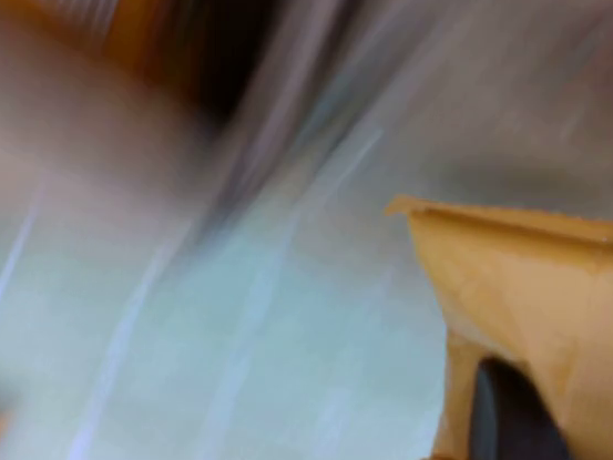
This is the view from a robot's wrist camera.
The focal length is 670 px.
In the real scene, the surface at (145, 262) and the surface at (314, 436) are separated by 0.108 m, point to point.
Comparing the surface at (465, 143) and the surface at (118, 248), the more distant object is the surface at (465, 143).
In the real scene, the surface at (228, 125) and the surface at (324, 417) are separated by 0.139 m, point to point.
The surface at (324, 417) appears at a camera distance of 0.305 m.
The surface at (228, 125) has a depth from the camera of 0.305 m.
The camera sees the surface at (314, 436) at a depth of 0.302 m.
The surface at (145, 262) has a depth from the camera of 0.289 m.
